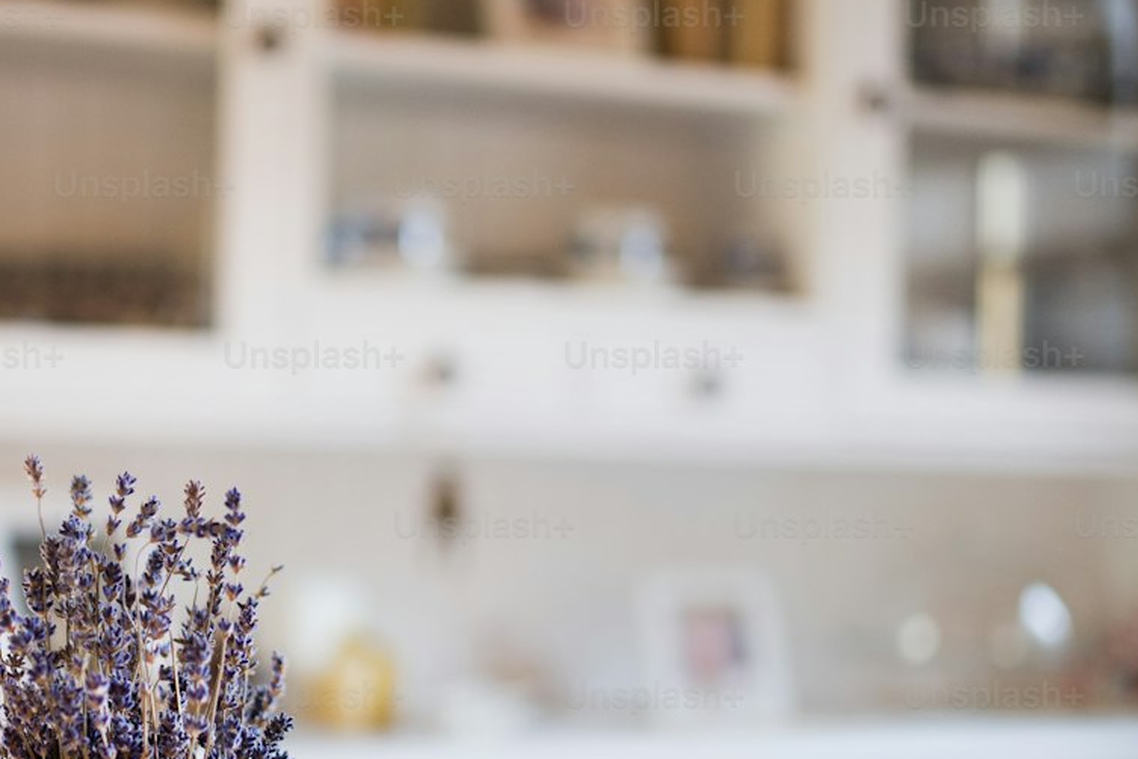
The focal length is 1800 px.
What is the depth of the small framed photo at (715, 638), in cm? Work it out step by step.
Endpoints: (639, 647), (787, 647)
Actual size ≈ 20.5 cm
Size in pixels = 787 − 639 = 148 px
Depth = focal length × actual size / size in pixels = 1800 × 20.5 / 148 = 249.3 cm
